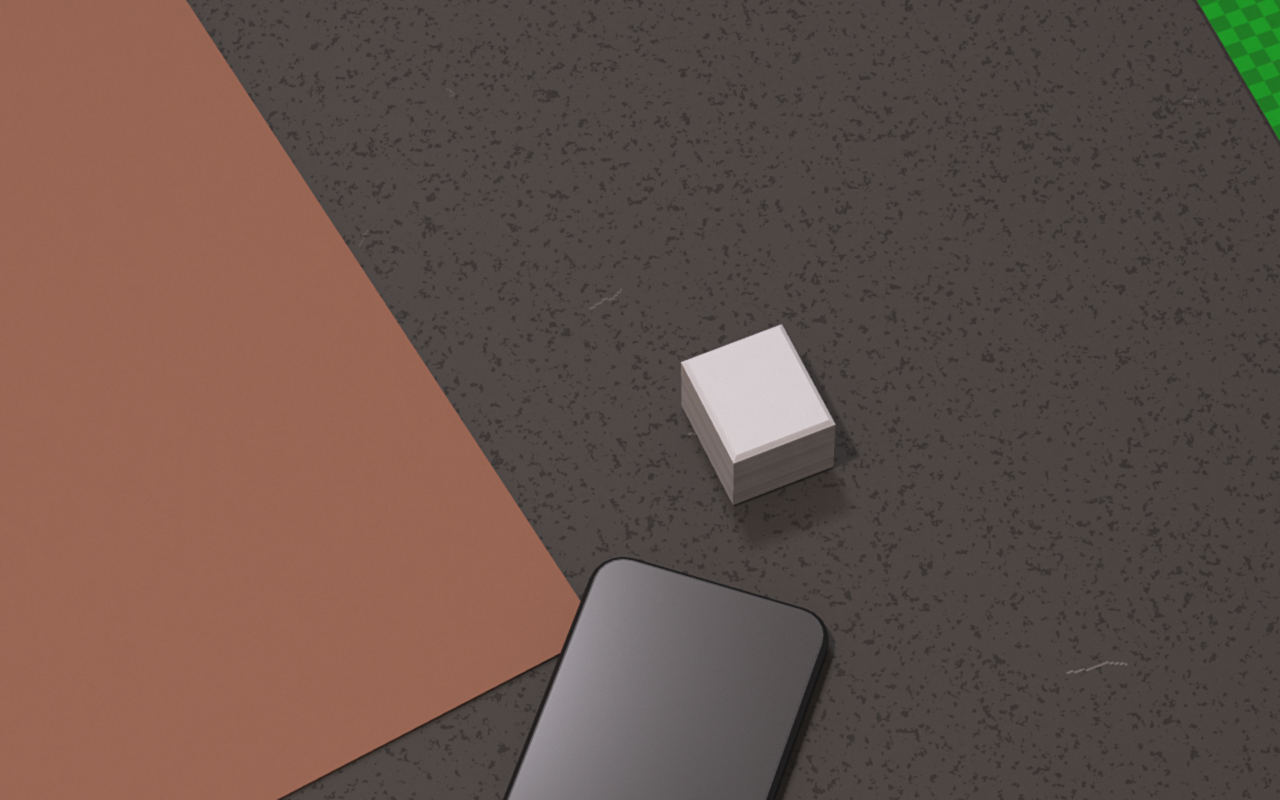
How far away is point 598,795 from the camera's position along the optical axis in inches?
48.18

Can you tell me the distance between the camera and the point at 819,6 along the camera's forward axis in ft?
4.494

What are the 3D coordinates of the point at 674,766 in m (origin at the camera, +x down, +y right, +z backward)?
(0.100, 0.009, -1.228)

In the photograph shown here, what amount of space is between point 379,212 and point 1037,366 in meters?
0.200

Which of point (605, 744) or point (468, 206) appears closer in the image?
point (605, 744)

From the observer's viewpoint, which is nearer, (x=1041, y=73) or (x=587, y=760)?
(x=587, y=760)

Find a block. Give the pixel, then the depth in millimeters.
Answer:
(757,414), 1265 millimeters

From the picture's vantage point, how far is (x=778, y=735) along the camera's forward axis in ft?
4.044

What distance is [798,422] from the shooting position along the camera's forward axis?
126.3 cm

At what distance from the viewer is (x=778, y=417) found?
4.147 feet

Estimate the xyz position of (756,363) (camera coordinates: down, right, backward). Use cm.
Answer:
(-1.0, 3.3, -127.3)

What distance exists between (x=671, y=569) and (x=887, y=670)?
6.7cm

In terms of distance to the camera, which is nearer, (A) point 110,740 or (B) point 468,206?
(A) point 110,740

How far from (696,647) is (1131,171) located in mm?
210

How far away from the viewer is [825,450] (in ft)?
4.181

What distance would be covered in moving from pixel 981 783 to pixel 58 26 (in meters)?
0.373

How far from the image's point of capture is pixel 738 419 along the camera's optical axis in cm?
126.4

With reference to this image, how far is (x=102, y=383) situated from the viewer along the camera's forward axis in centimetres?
130.1
